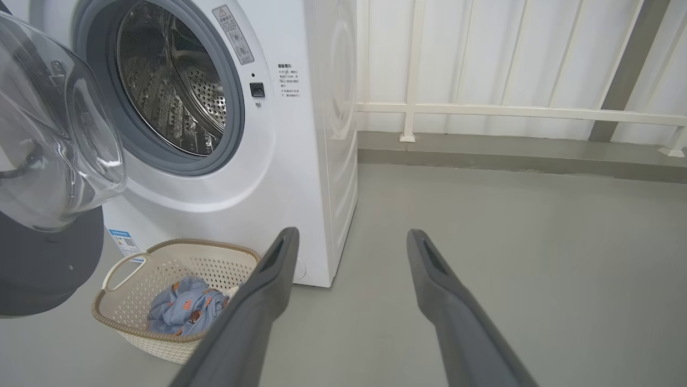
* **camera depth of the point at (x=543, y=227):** 0.763 metres
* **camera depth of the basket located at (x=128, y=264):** 0.532 metres
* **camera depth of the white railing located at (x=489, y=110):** 1.074 metres
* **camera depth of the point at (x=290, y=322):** 0.555 metres
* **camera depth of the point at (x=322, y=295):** 0.605 metres
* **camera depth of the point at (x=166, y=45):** 0.549 metres
